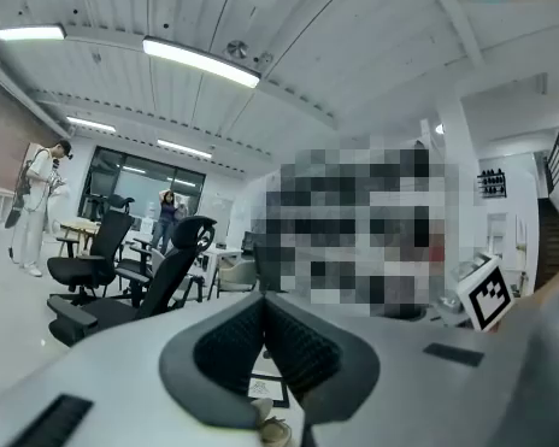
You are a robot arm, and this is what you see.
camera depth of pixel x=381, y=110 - 2.029 m
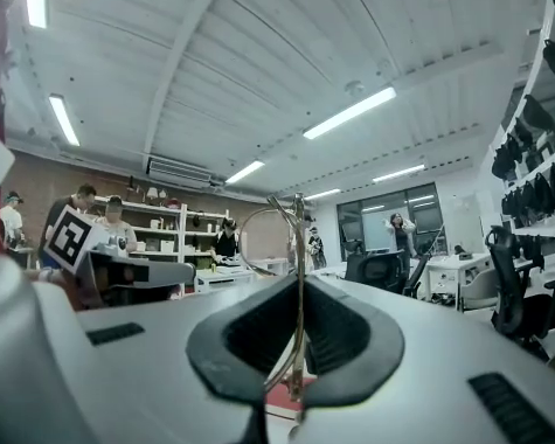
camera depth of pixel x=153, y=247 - 3.170 m
